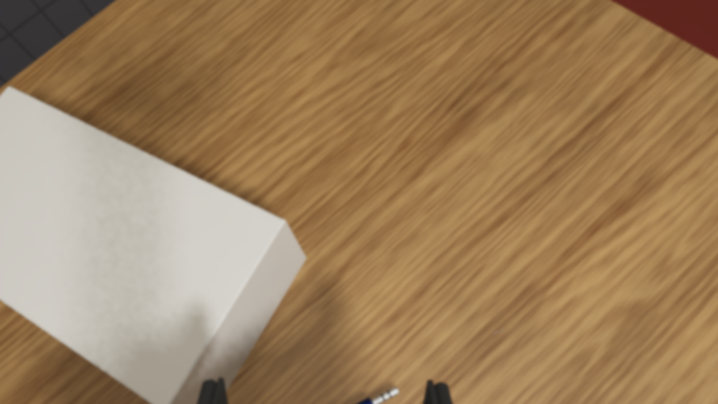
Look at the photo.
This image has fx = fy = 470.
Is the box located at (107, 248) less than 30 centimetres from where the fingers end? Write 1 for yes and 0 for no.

1

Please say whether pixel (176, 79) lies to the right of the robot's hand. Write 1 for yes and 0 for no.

0

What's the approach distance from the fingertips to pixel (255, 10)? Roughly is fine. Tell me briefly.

Around 27 centimetres to go.

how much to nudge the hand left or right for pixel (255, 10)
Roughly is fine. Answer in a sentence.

It's 5 centimetres left.

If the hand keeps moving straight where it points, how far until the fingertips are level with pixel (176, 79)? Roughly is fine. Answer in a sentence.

It's 23 centimetres.

